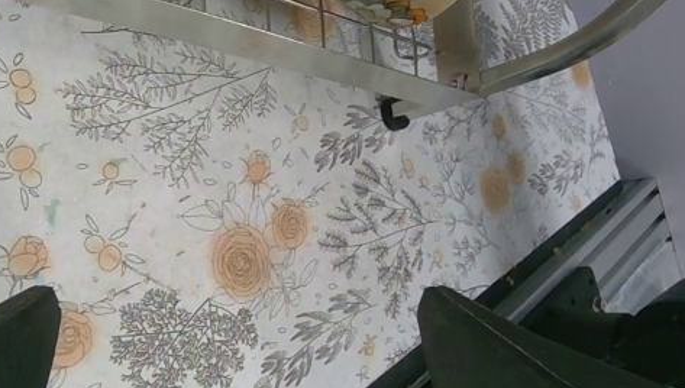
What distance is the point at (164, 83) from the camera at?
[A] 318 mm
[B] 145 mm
[A] 318 mm

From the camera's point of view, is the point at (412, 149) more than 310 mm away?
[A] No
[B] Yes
[B] Yes

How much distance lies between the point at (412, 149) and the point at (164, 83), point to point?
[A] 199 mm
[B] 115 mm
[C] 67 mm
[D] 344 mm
[A] 199 mm

